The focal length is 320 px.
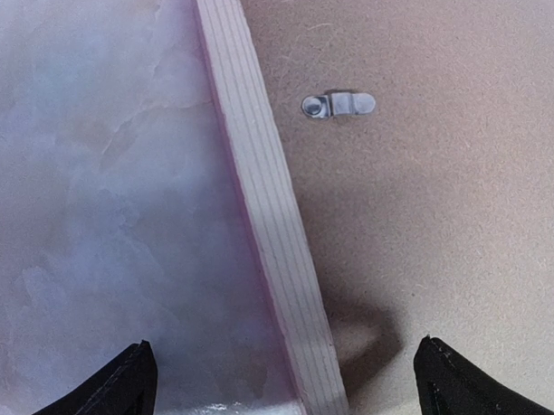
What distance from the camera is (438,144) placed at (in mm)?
115

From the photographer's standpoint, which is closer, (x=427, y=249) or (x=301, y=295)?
(x=301, y=295)

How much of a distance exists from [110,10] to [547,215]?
0.741ft

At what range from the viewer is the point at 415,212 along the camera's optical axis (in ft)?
0.369

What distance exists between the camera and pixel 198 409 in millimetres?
101

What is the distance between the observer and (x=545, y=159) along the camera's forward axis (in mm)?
127

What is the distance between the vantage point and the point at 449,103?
11.7 cm

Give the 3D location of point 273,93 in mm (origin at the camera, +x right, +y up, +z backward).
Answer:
(-1, 40, -107)

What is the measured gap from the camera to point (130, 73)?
10.1 cm

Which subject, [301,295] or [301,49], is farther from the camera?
[301,49]

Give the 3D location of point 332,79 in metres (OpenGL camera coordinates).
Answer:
(0.021, 0.048, -0.112)

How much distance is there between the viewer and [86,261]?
0.316 feet

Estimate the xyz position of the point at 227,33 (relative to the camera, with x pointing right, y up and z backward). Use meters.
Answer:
(-0.016, 0.057, -0.093)

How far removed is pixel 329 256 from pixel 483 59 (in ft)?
0.404

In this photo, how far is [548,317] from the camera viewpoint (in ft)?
0.406

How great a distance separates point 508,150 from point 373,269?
0.089 meters

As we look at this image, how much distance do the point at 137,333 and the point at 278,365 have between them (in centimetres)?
5.2

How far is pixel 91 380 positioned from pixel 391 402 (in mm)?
111

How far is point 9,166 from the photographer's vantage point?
9.1 cm

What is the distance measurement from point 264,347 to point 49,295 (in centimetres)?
8.1
